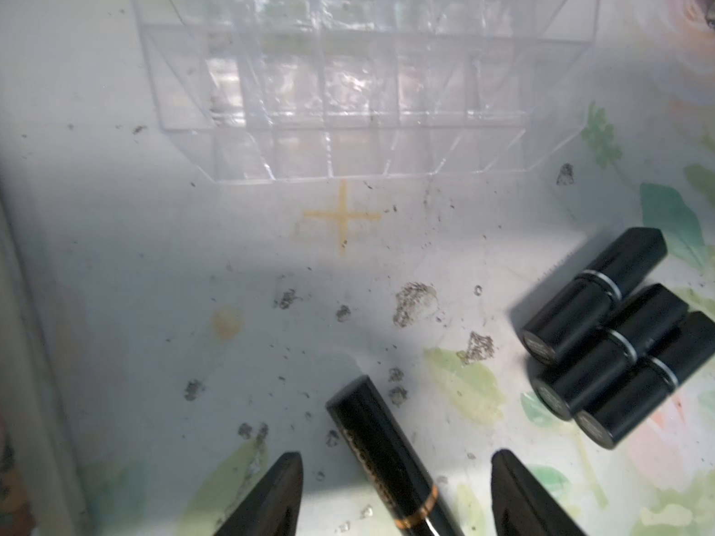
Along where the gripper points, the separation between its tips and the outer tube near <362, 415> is 17 millimeters.
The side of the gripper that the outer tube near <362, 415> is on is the left.
